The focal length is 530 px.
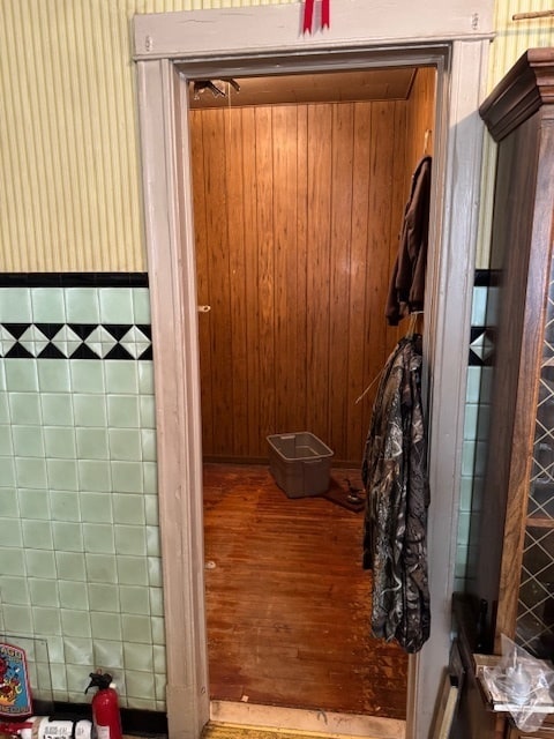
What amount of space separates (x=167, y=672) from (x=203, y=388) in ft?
8.29

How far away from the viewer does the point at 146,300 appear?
1.56m

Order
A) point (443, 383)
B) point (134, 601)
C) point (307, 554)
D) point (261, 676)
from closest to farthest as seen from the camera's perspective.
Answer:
point (443, 383) → point (134, 601) → point (261, 676) → point (307, 554)

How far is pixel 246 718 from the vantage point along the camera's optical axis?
1.91m

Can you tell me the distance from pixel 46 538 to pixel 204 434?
2452 millimetres

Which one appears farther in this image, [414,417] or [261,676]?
[261,676]

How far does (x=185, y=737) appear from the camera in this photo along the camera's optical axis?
180cm

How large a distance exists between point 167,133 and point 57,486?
3.75 ft

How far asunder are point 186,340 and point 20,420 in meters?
0.62

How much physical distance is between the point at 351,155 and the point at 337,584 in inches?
107

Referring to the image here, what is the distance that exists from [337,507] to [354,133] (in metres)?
2.51

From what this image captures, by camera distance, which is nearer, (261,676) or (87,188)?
(87,188)

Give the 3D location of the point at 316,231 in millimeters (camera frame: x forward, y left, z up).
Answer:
(3770, -283, 980)

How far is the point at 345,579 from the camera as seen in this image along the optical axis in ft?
8.83

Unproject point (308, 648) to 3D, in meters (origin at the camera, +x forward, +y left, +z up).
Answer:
(2.25, -0.13, -1.18)

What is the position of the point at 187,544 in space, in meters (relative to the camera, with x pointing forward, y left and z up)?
(1.67, 0.28, -0.55)

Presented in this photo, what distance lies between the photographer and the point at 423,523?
146cm

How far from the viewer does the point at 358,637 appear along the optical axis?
2309 mm

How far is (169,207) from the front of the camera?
149 cm

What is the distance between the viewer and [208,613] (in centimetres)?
247

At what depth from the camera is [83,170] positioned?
1.51 m

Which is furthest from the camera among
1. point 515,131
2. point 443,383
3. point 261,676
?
point 261,676

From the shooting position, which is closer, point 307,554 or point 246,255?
point 307,554
